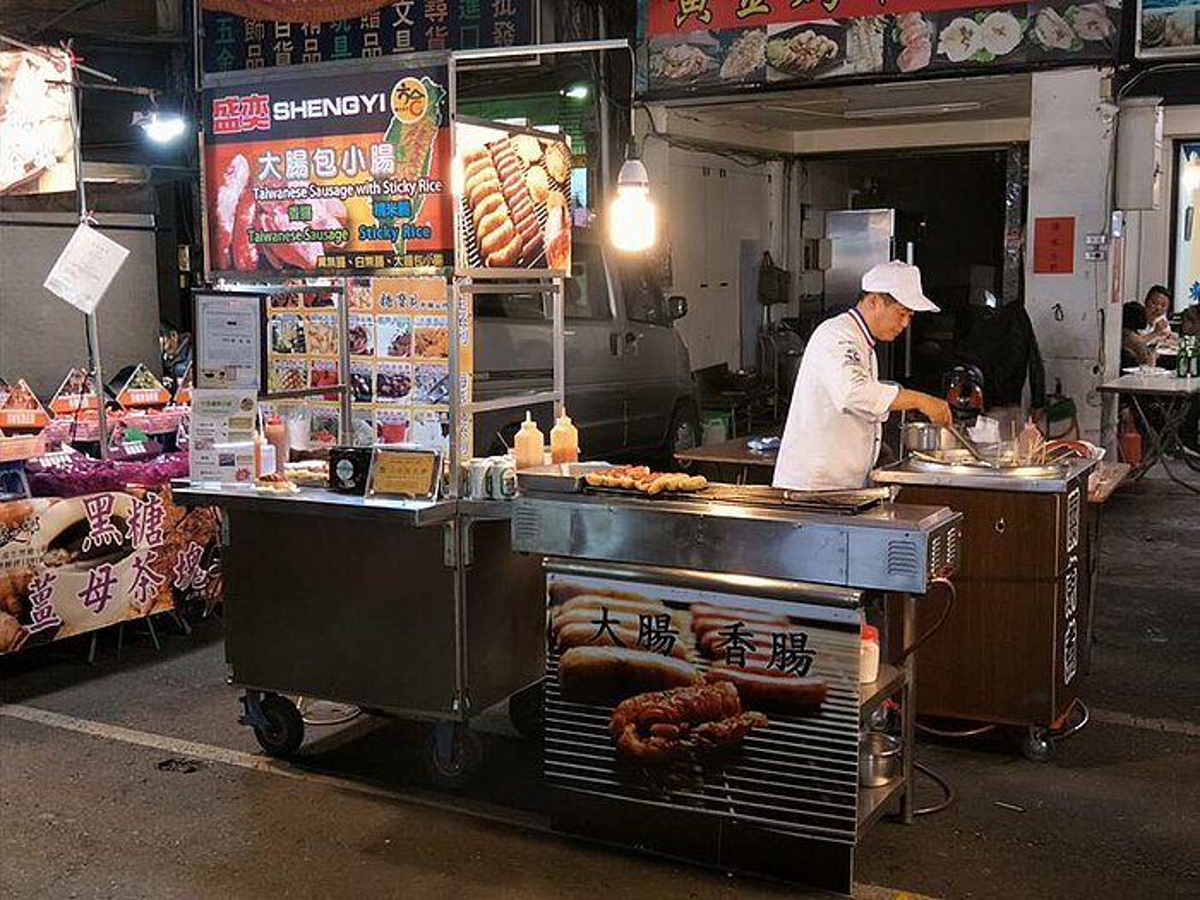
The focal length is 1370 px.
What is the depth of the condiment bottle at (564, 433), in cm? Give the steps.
Opposite edges: (564, 408), (566, 463)
Real span ≈ 20.4 cm
Apparent span = √((566 − 564)² + (463 − 408)²) = 55 px
Distance = focal length × real span / apparent span = 1370 × 20.4 / 55 = 508.1 cm
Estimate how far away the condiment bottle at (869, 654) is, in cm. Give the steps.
Opposite edges: (869, 624), (869, 684)
Real span ≈ 19.5 cm
Apparent span = 684 − 624 = 60 px
Distance = focal length × real span / apparent span = 1370 × 19.5 / 60 = 445.2 cm
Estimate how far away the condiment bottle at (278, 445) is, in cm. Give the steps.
Opposite edges: (270, 412), (283, 470)
Real span ≈ 23.4 cm
Apparent span = √((283 − 270)² + (470 − 412)²) = 59 px
Distance = focal length × real span / apparent span = 1370 × 23.4 / 59 = 543.4 cm
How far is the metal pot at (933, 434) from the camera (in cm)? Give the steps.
Opposite edges: (904, 447), (964, 448)
Real span ≈ 25.0 cm
Apparent span = √((964 − 904)² + (448 − 447)²) = 60 px
Distance = focal length × real span / apparent span = 1370 × 25.0 / 60 = 570.8 cm
